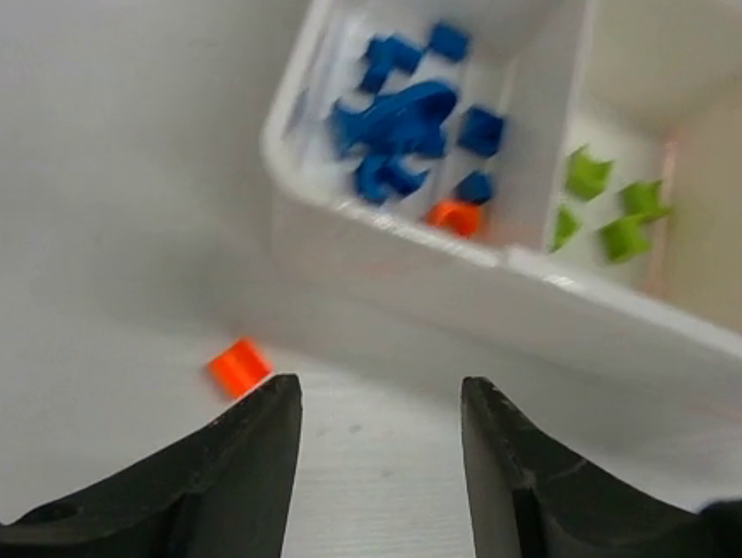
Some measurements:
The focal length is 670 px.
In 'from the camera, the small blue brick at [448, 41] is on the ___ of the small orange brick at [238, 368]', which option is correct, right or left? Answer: right
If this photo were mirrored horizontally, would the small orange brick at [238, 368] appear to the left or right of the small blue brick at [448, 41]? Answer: right
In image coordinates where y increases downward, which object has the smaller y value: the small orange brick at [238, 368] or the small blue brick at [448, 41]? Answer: the small blue brick
